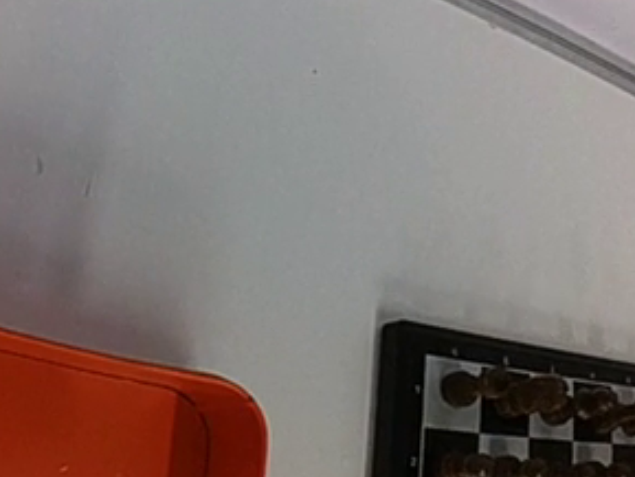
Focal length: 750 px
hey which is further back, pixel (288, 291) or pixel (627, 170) Pixel (627, 170).
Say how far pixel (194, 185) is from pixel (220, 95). 4.7 cm.
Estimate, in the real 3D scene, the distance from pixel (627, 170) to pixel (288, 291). 27.3 cm.
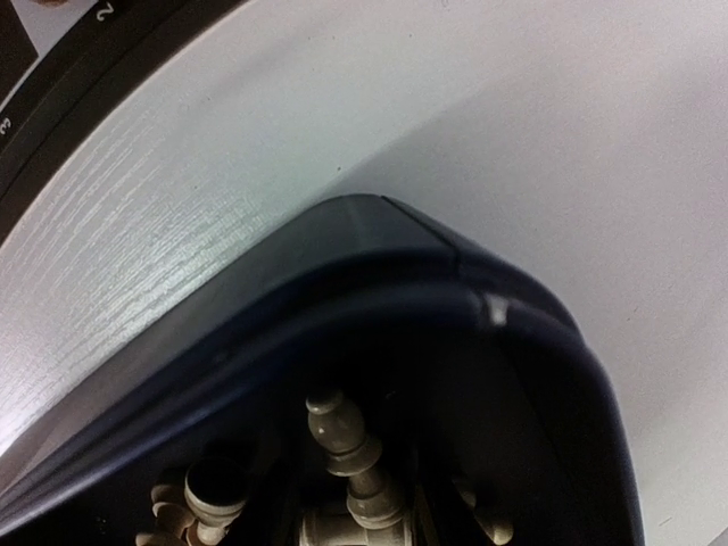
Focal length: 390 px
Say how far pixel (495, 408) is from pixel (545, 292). 3.3 cm.
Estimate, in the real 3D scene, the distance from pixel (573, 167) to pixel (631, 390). 7.9 cm.
